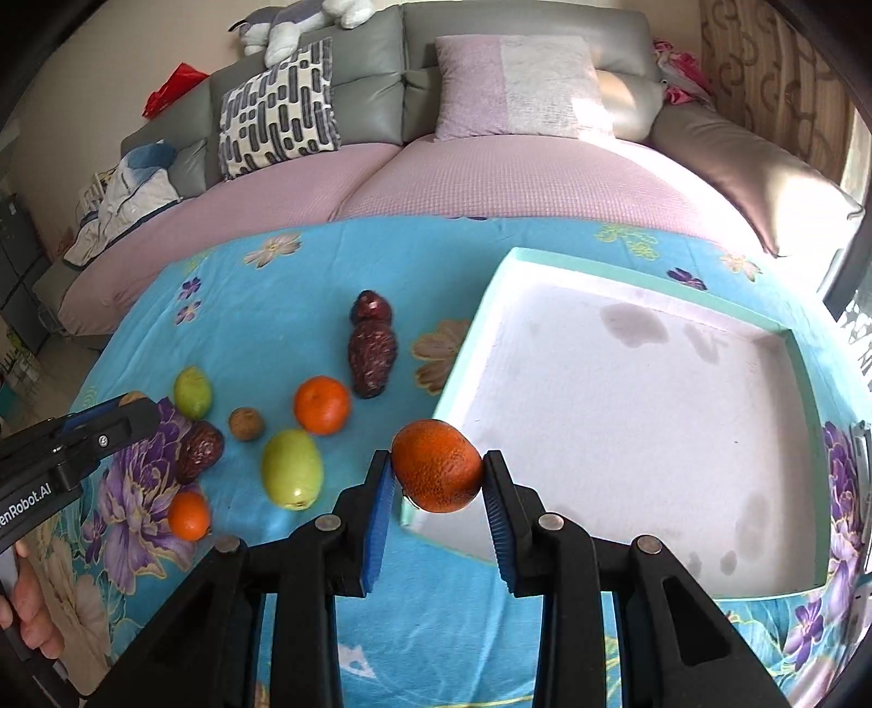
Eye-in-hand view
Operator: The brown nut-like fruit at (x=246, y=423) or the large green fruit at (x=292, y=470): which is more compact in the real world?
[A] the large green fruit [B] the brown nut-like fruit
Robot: B
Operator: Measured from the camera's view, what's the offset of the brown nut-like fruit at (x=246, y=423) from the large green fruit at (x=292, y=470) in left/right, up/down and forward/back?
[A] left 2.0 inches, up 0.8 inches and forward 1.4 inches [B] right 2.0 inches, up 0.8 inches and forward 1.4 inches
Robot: A
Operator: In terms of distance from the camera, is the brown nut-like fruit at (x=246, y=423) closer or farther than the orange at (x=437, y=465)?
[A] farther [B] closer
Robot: A
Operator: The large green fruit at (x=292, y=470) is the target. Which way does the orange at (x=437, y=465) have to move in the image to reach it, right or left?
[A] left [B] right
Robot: A
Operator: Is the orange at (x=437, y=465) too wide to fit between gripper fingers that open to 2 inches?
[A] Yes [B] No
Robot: B
